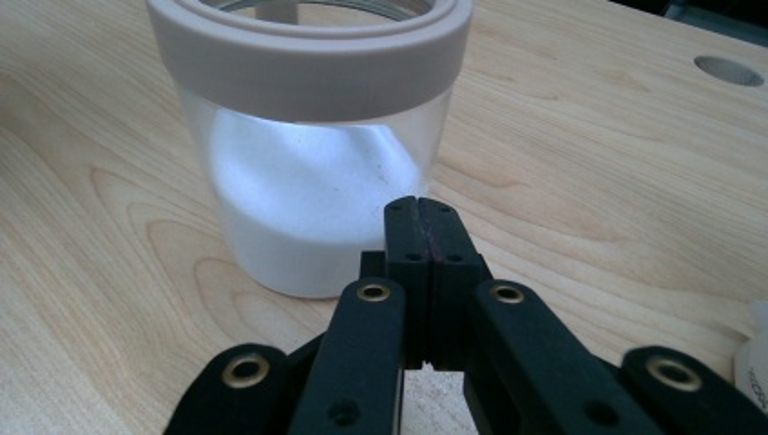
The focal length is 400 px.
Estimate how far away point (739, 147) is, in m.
0.235
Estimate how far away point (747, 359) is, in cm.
13.3
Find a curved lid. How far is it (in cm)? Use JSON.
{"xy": [281, 71], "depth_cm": 7.5}
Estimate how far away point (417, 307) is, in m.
0.080
